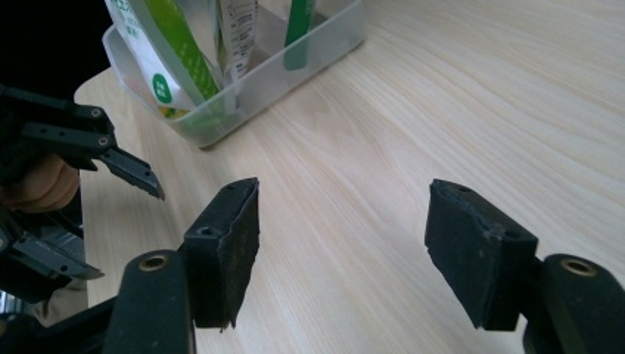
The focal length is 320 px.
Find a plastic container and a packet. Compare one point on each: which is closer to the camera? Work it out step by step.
Plastic container: at (271, 77), depth ≈ 29.7 cm
Packet: at (148, 19), depth ≈ 22.4 cm
Comparison: 22.4 < 29.7
Answer: packet
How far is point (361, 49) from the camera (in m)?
0.336
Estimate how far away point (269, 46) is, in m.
0.385
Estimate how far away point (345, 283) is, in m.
0.209
